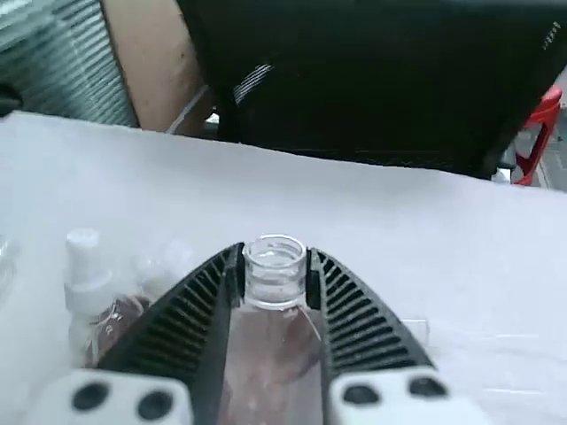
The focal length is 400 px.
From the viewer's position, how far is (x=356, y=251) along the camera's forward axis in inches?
15.36

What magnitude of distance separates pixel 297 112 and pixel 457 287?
32.5 cm

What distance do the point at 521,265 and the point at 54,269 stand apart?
436 millimetres

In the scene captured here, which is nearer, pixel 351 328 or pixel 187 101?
pixel 351 328

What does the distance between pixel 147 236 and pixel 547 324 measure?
37.1cm

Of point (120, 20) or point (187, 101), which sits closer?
point (120, 20)

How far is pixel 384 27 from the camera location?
0.453m

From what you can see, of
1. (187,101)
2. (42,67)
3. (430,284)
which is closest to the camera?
(430,284)

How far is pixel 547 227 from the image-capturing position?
0.411 meters

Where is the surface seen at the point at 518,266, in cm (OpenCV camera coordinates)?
(21.3, 5.0, 37.4)

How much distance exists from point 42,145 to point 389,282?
48.2cm

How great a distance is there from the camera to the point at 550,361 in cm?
30.1

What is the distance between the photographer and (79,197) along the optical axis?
17.97 inches

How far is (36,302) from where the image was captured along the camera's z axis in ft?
1.145

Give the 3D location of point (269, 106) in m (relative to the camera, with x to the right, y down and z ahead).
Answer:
(-0.029, -0.152, 0.572)

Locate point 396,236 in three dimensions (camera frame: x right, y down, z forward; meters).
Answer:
(0.108, 0.024, 0.405)

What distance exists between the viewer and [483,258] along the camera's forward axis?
38.1cm

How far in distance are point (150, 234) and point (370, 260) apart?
224 mm

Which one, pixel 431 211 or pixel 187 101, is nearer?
pixel 431 211

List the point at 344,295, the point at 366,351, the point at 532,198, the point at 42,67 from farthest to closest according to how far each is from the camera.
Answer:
the point at 42,67
the point at 532,198
the point at 344,295
the point at 366,351

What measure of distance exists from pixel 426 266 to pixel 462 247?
0.047 metres

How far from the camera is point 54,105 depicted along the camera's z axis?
954 millimetres

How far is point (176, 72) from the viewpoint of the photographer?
1.276 m
